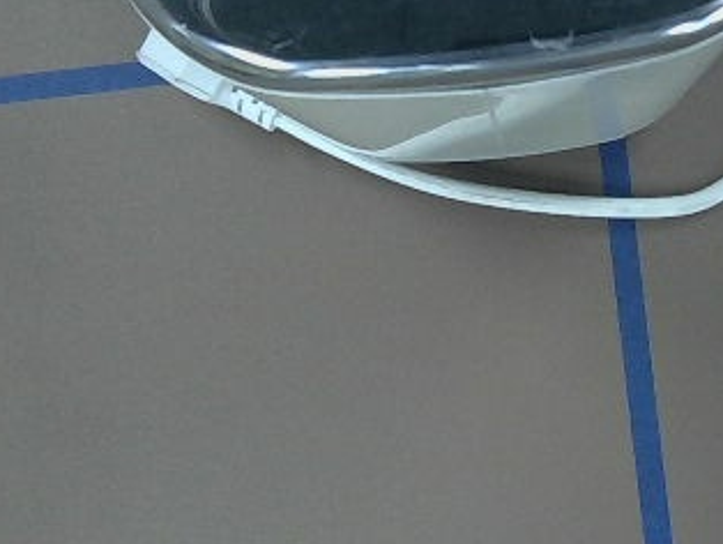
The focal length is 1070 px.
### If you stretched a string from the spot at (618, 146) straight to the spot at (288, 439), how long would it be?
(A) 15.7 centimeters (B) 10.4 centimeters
(A) 15.7 centimeters

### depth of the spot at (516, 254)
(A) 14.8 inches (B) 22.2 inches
(A) 14.8 inches

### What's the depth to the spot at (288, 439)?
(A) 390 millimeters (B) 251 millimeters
(A) 390 millimeters

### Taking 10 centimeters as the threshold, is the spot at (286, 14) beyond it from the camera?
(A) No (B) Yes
(B) Yes

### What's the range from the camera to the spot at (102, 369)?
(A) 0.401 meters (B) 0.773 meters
(A) 0.401 meters

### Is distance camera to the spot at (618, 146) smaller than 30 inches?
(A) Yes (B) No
(A) Yes

